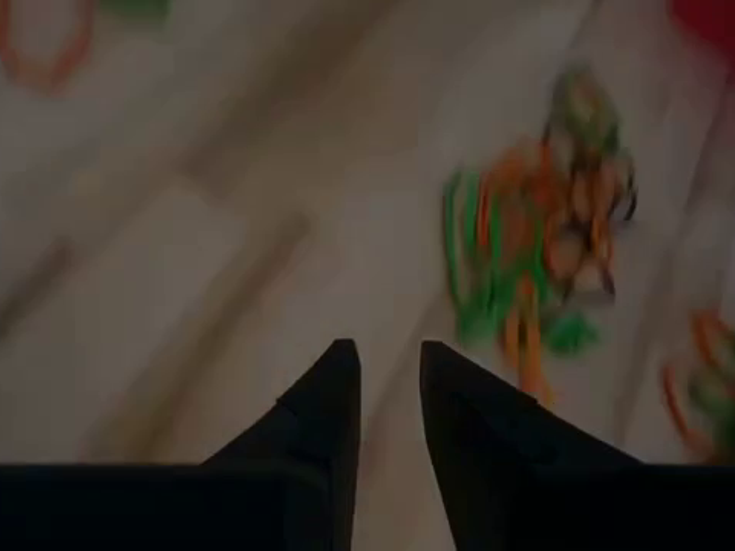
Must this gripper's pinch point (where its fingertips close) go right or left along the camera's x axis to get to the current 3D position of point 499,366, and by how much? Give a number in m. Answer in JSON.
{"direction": "right", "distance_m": 0.062}

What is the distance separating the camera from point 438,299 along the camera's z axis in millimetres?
253

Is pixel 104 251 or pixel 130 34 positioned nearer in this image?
pixel 104 251

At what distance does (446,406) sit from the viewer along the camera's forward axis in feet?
0.28

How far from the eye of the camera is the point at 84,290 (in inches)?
7.40

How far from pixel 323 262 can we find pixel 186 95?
10.0 cm

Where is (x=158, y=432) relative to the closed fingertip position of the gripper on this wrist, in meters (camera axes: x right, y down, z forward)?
(-0.086, 0.040, 0.076)

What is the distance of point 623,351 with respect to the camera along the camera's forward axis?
298 mm

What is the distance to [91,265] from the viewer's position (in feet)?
0.63

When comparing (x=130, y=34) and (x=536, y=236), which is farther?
(x=536, y=236)

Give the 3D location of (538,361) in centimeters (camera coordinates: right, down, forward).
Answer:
(9.1, 4.6, 26.9)

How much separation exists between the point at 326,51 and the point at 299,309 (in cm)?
14.3

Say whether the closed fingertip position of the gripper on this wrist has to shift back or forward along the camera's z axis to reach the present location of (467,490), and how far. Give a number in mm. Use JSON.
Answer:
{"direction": "back", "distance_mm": 34}

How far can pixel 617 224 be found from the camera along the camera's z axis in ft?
1.06

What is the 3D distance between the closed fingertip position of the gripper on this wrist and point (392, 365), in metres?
0.13

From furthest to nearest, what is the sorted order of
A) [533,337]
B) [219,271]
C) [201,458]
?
1. [533,337]
2. [219,271]
3. [201,458]

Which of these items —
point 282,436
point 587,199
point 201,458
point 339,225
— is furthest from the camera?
point 587,199

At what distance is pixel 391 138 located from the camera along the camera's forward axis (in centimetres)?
26.8

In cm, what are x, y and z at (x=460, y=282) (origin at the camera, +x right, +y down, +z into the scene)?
(4.8, 0.4, 26.1)

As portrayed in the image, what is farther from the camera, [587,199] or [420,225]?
[587,199]

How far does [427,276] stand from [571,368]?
0.10 meters

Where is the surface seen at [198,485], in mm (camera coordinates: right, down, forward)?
(-12, 15, 34)

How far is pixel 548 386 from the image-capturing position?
0.880 feet

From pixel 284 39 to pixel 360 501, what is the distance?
0.23 metres

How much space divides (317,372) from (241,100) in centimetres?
18.9

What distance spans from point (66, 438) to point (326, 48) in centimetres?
22.1

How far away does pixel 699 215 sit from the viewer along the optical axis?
36.3cm
